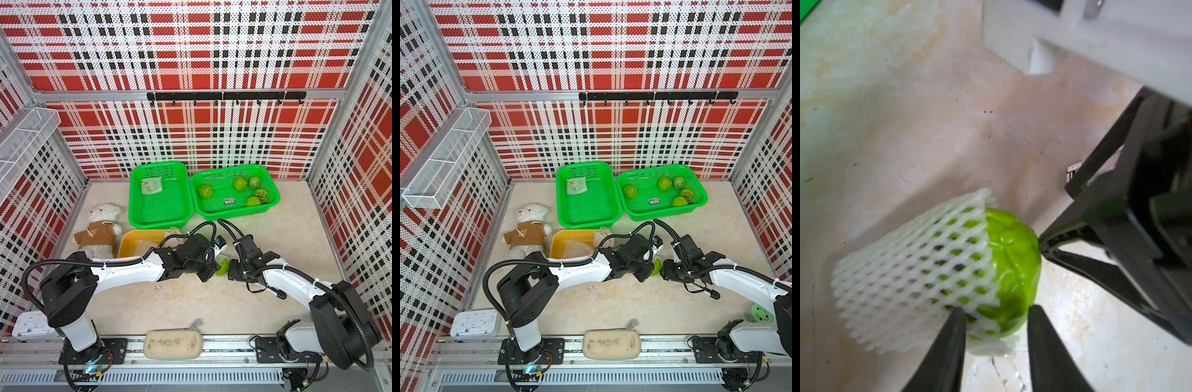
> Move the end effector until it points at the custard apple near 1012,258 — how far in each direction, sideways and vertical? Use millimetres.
right: 8 millimetres and up: 11 millimetres
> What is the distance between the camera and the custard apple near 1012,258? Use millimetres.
111 millimetres
